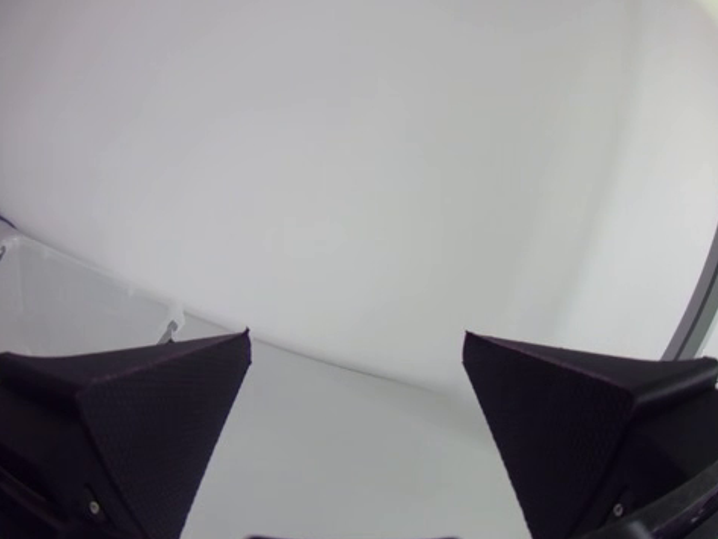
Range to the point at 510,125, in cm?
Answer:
51.0 cm
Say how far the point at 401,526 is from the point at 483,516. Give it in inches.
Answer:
5.1 in
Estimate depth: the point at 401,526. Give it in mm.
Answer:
339 mm
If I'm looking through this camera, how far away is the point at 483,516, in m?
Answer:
0.372 m
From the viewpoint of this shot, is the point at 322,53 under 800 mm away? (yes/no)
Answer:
Yes
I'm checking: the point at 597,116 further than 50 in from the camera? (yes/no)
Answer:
No
